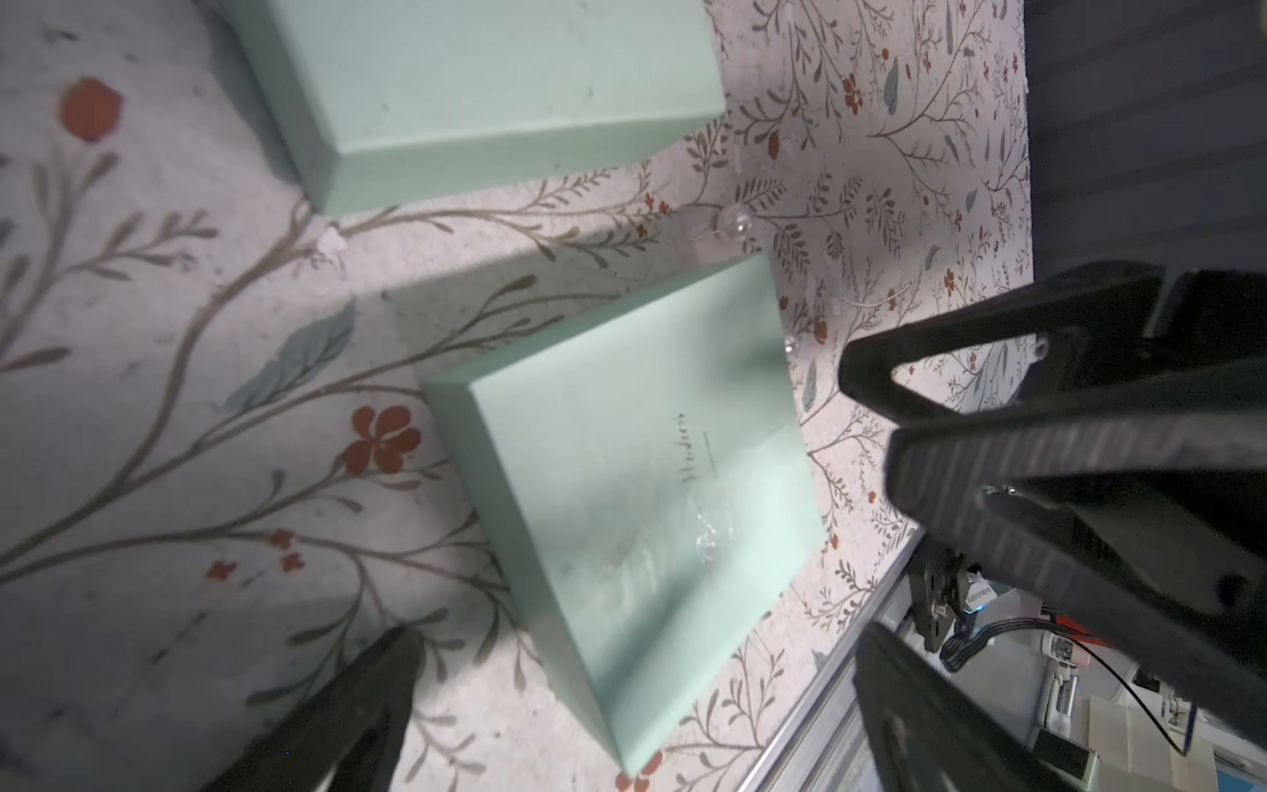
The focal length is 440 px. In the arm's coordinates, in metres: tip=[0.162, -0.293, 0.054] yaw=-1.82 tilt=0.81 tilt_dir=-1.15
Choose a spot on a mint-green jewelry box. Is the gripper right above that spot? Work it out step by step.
Mint-green jewelry box: pixel (622, 433)
Spot straight below the gripper: (632, 647)
Error right in the image ≈ -0.004 m
Error up in the image ≈ 0.043 m
Image right, in the arm's axes = (cos(yaw), sin(yaw)) = (cos(-1.82), sin(-1.82)) = (-0.247, -0.969)
Image up, in the arm's axes = (-sin(yaw), cos(yaw)) = (0.969, -0.247)
Move = error right × image right + error up × image up = -0.004 × (-0.247, -0.969) + 0.043 × (0.969, -0.247) = (0.043, -0.007) m
Target = tip + move = (0.162, -0.293) + (0.043, -0.007) = (0.205, -0.300) m
Length of the move = √(0.043² + (-0.007)²) = 0.044 m
Lined up (within 0.02 m)? 0.044 ≥ 0.02, so no
